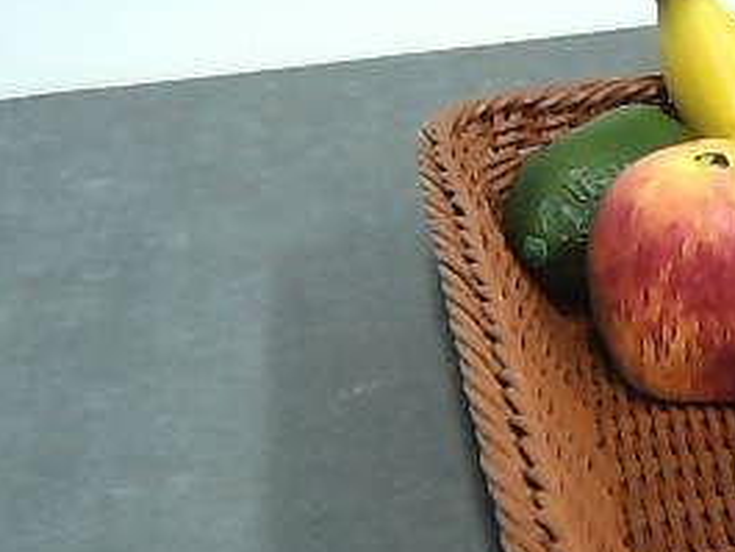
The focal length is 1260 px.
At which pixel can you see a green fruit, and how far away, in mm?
[578,187], 388 mm

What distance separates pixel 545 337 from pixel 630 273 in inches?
1.66

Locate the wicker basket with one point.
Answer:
[567, 478]

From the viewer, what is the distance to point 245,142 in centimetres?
62.5

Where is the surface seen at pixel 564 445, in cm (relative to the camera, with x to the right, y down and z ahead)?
(4.5, 3.8, 28.3)

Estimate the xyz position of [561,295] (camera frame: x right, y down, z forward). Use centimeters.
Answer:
(6.2, 0.6, 40.1)

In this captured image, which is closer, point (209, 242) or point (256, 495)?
point (256, 495)

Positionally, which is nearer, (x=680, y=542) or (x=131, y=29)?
(x=680, y=542)

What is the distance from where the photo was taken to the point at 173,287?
0.489m

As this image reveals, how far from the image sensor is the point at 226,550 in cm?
34.0

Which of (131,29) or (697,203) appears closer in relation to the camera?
(697,203)

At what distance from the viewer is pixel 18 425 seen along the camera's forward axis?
41.1cm

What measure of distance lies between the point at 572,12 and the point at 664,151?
15.34 inches

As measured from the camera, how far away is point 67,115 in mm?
688

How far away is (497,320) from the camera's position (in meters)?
0.305

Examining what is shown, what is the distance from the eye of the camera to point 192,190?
0.576 meters

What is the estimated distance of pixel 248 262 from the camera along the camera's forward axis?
50.2 centimetres

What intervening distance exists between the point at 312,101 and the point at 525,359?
39.2 cm

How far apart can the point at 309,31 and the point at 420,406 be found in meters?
0.373

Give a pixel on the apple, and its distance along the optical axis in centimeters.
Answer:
(711, 267), 32.1 centimeters
